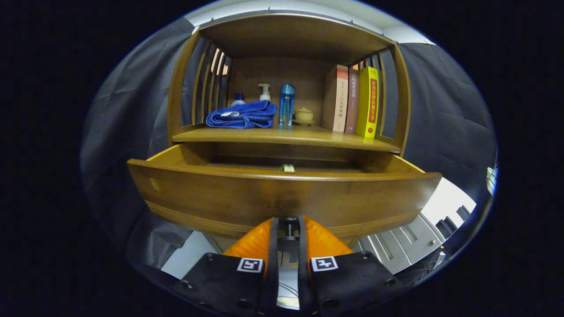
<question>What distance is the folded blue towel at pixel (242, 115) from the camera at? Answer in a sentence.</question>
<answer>It's roughly 338 millimeters from the lens.</answer>
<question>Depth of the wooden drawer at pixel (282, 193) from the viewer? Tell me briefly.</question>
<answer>Roughly 139 millimeters from the viewpoint.</answer>
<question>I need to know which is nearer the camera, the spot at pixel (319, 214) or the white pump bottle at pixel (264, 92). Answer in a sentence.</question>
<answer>The spot at pixel (319, 214) is the nearer one.</answer>
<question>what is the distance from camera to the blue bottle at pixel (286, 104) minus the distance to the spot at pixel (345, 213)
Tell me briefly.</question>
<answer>363 millimeters more distance.</answer>
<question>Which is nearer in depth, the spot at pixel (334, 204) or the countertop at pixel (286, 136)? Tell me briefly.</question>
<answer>The spot at pixel (334, 204), it seems.</answer>
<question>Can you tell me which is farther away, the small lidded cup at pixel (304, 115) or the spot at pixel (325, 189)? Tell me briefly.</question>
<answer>Looks like the small lidded cup at pixel (304, 115).</answer>
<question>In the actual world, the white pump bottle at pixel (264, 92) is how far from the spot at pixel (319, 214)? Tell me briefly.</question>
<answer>Somewhere around 559 millimeters.</answer>
